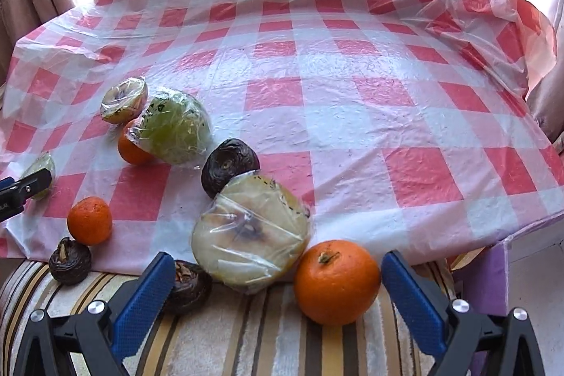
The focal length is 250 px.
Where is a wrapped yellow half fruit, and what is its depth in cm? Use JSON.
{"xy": [251, 239], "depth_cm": 11.6}
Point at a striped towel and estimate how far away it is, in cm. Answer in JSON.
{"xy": [260, 363], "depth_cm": 9.4}
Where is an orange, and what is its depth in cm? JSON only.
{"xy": [336, 281], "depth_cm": 10.2}
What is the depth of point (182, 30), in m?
0.416
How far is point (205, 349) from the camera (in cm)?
9.8
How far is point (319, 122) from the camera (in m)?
0.207
